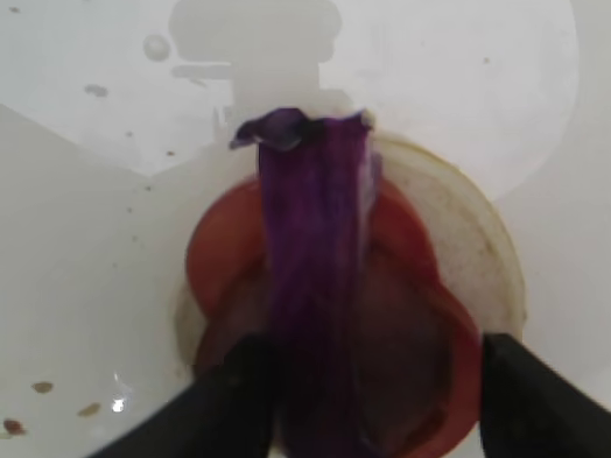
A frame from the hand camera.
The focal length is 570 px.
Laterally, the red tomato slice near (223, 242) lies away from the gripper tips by 1.3in left.
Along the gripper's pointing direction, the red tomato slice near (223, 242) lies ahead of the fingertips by 0.6in.
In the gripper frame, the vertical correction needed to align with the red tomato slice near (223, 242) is 1.0in up.
